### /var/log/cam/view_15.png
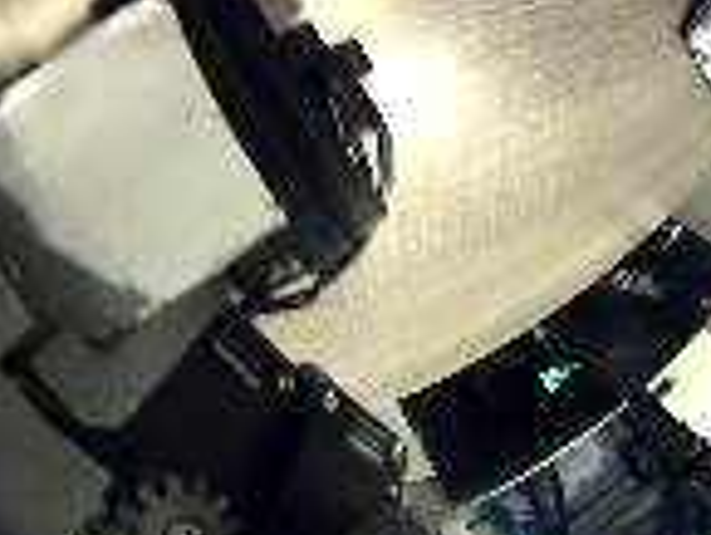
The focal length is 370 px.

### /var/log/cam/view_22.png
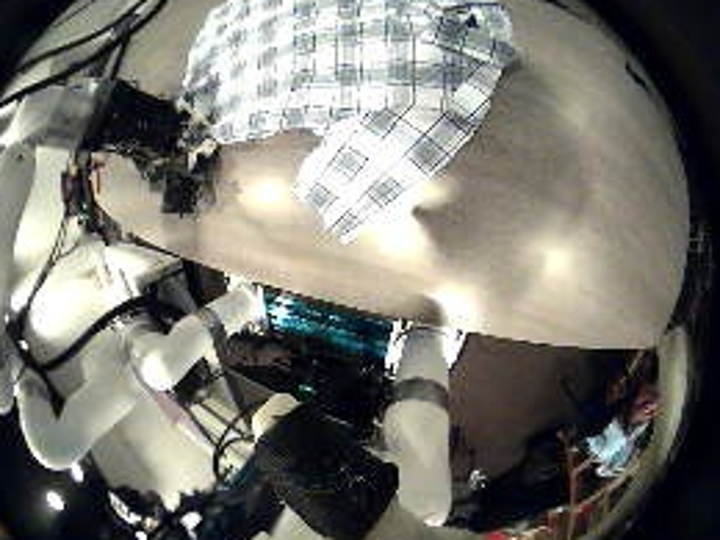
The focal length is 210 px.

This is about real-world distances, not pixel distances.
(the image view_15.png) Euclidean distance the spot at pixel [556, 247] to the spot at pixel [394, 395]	4.5 inches.
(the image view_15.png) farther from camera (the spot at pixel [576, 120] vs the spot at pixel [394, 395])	The spot at pixel [394, 395].
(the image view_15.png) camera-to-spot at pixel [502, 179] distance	4.5 inches.
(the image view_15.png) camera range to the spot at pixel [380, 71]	2.9 inches.
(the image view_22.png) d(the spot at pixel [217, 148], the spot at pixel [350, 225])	11.2 inches.
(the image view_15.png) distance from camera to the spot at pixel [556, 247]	6.6 inches.
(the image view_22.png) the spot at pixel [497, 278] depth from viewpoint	9.8 inches.
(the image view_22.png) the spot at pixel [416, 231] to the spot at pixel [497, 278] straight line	4.8 inches.
